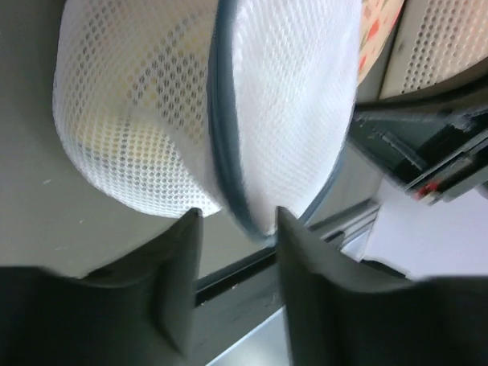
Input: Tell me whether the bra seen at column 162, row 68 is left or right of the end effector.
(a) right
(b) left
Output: b
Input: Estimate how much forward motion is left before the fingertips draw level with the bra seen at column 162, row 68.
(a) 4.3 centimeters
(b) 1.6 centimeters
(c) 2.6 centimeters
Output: a
